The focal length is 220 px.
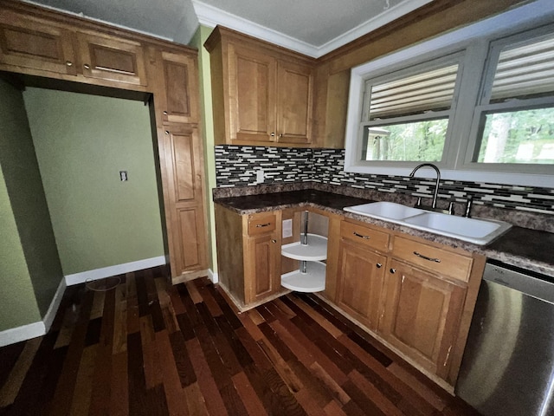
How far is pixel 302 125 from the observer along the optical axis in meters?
2.20

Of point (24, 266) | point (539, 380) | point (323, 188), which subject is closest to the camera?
point (539, 380)

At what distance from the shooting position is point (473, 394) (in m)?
1.11

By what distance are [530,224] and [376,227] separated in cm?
83

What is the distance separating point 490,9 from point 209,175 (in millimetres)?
2154

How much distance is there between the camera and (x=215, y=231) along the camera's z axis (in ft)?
7.18

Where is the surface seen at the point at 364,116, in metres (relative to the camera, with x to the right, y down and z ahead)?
(0.86, -0.90, 2.12)

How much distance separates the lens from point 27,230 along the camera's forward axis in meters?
1.53

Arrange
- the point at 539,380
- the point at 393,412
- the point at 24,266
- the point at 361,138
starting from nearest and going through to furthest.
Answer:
the point at 539,380
the point at 393,412
the point at 24,266
the point at 361,138

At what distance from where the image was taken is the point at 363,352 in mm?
1488

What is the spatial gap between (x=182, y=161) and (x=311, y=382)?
1977mm

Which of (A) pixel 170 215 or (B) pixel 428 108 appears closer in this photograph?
(B) pixel 428 108

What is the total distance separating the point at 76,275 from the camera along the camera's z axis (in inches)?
87.1

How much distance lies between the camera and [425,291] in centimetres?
124

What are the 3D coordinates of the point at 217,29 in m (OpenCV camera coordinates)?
(-0.44, -1.32, 1.61)

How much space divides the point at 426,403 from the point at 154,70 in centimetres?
291

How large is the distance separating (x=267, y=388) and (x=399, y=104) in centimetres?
235

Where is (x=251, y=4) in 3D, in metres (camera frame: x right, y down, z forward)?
(-0.19, -1.52, 1.61)

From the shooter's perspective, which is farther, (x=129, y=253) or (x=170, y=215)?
(x=129, y=253)

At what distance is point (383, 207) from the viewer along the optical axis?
6.09 ft

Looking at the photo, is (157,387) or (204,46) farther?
(204,46)

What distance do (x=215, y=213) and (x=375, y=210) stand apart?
57.8 inches

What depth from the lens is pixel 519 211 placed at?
1.29m
